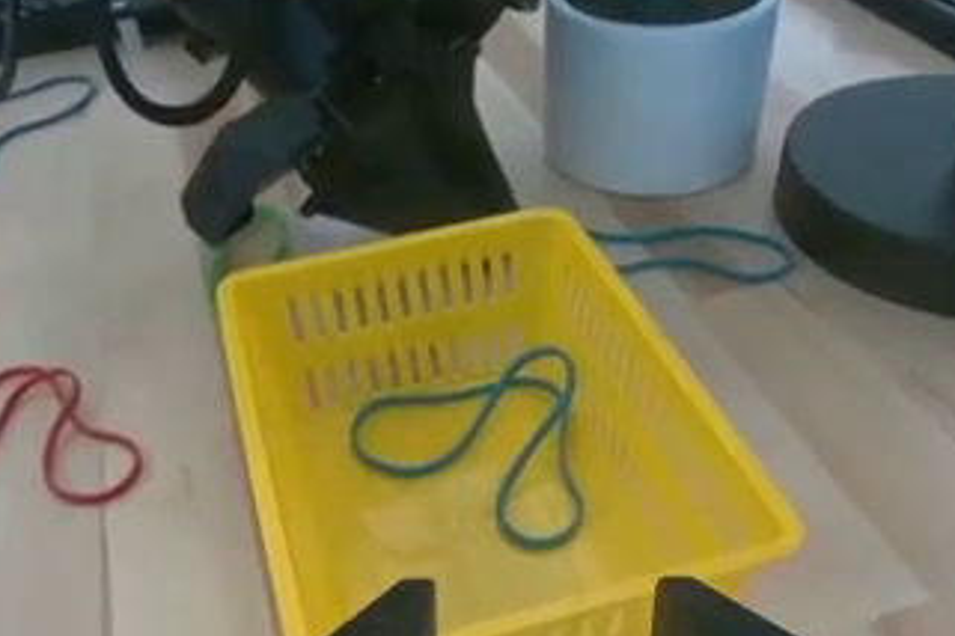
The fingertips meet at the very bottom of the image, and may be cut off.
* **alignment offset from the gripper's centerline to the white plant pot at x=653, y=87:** right by 0.07 meters, up by 0.06 meters
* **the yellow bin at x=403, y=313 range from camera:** 0.31 meters
